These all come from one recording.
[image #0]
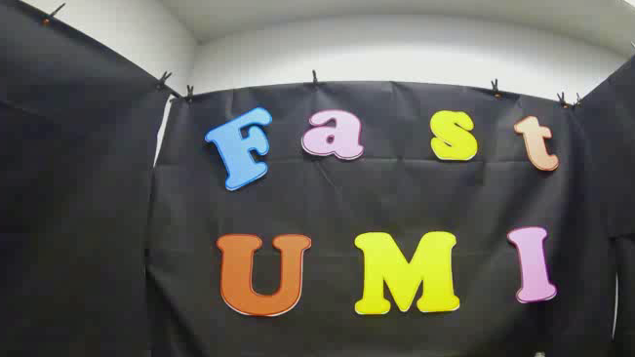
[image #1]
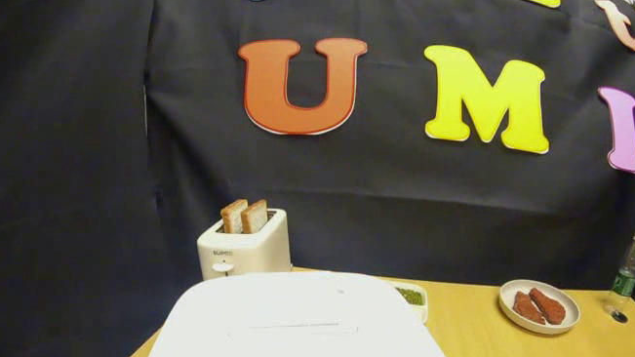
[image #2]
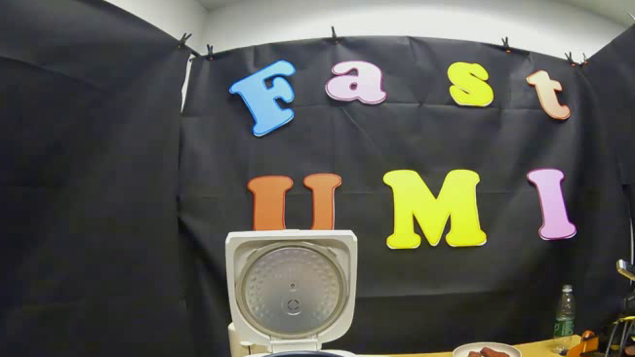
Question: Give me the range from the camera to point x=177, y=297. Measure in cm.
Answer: 90.6

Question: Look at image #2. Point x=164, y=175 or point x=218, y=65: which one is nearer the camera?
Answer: point x=164, y=175

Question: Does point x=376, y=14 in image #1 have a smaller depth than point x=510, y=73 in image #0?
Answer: yep

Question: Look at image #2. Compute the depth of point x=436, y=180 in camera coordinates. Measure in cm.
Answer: 101.8

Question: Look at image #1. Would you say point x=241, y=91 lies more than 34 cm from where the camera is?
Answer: yep

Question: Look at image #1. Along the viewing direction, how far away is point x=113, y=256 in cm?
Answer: 65.0

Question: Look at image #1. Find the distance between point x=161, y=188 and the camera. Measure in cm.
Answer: 78.8

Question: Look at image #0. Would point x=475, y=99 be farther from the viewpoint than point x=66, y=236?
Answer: yep

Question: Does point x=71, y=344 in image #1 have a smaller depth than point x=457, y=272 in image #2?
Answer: yep

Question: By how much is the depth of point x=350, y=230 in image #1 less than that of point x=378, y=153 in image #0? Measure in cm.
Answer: 34.8

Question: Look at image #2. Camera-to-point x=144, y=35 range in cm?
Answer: 96.8

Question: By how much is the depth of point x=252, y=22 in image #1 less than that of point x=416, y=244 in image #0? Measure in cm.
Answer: 21.6

